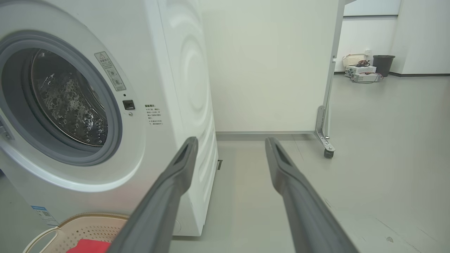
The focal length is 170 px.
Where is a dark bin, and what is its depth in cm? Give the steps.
Position in the image: (383, 64)
Edges: (372, 65), (390, 66)
Apparent span = √((390 − 372)² + (66 − 65)²) = 18 px
True span ≈ 28.4 cm
Distance = focal length × true span ÷ apparent span = 170 × 28.4 ÷ 18 = 268.2 cm
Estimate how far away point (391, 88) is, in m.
2.048
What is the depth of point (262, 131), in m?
1.042
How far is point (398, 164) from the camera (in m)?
0.791
